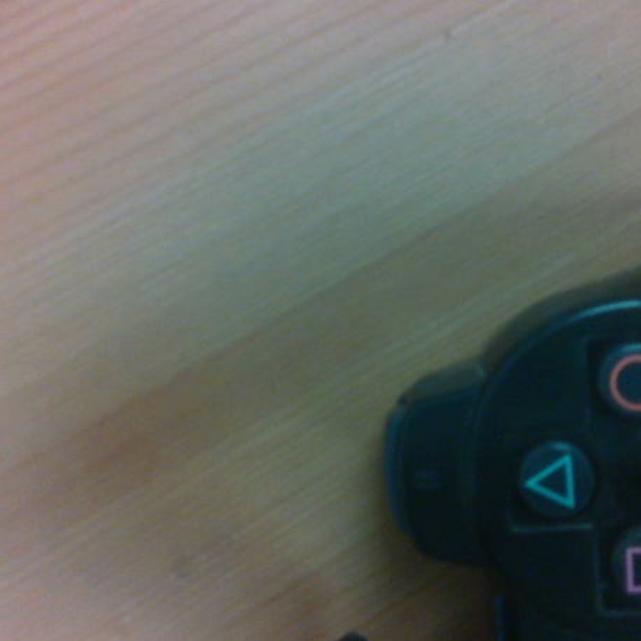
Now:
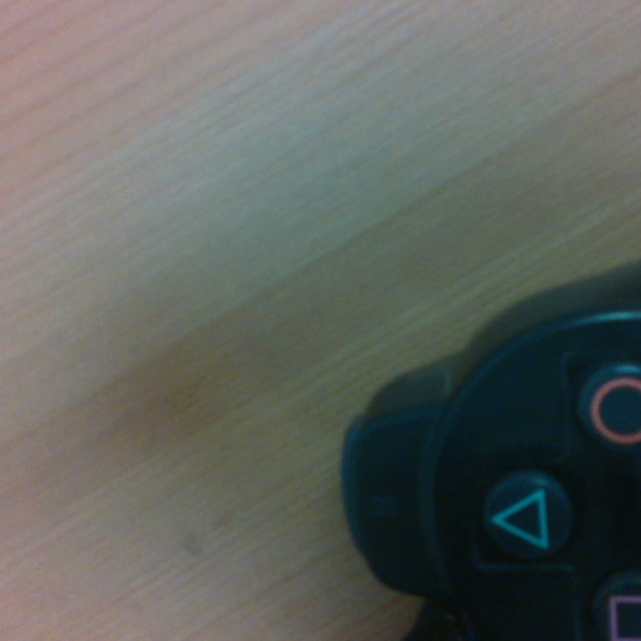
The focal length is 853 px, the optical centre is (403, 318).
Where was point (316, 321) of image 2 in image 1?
[315, 346]
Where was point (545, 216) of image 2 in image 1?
[516, 260]
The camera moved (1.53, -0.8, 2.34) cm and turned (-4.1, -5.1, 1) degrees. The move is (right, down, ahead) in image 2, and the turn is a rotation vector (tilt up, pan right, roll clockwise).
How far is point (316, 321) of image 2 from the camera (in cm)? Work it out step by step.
Match in image 1: (315, 346)
Lens distortion: small
Without the rotation = (315, 346) rotated by (4.1, 5.1, -1) degrees = (391, 286)
Parallax in x = 391 − 316 = 75 px
Pixels from centre = 391 − 403 = -12 px
Depth = (focal length × move right − pixels from centre × move ahead) ÷ parallax = (853 × 1.53 − (-12) × 2.34) ÷ 75 = (1305.09 − (-28.08)) ÷ 75 = 1333.17 ÷ 75 = 17.8 cm
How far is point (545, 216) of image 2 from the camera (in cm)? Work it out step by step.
Match in image 1: (516, 260)
Lens distortion: small
Without the rotation = (516, 260) rotated by (4.1, 5.1, -1) degrees = (594, 194)
Parallax in x = 594 − 545 = 49 px
Pixels from centre = 594 − 403 = 191 px
Depth = (focal length × move right − pixels from centre × move ahead) ÷ parallax = (853 × 1.53 − 191 × 2.34) ÷ 49 = (1305.09 − 446.94) ÷ 49 = 858.15 ÷ 49 = 17.5 cm
